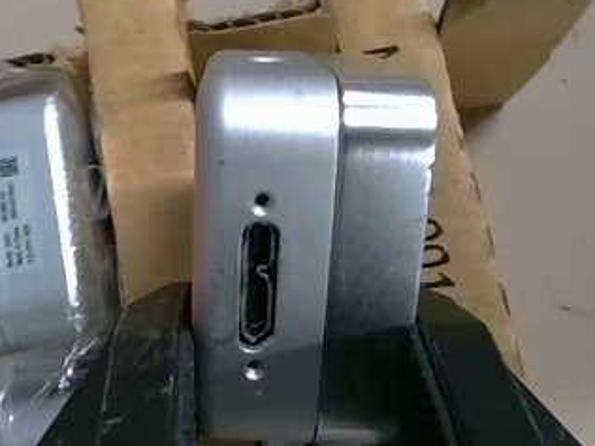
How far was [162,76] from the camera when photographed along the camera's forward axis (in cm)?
12.8

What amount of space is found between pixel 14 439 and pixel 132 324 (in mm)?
34

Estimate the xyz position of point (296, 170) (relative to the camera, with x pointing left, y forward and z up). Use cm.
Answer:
(0.0, 7.8, 0.5)

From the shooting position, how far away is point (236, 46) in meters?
0.123

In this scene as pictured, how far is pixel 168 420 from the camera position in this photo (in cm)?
6.5

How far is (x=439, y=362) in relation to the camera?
0.074 metres

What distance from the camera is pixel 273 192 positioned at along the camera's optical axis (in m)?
0.078

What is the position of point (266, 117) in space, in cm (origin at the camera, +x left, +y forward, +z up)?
(0.3, 7.8, 1.1)

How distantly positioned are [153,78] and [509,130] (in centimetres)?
7.7

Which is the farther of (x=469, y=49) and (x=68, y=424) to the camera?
(x=469, y=49)

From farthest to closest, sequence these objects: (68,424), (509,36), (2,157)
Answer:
(509,36)
(2,157)
(68,424)

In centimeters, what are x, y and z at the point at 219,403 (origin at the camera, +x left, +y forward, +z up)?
(0.9, 8.2, -2.0)

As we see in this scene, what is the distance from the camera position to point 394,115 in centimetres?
8.1

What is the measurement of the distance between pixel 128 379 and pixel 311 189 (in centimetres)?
2.7

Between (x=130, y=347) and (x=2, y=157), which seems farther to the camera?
(x=2, y=157)

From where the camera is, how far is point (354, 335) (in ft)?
0.265

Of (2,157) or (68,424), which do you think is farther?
(2,157)

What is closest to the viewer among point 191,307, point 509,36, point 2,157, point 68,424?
point 68,424

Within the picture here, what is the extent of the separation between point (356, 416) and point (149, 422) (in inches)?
1.04

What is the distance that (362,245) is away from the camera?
0.080 m

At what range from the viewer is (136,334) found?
7.8 centimetres

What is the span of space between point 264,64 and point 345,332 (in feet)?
0.100

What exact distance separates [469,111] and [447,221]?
0.052 meters
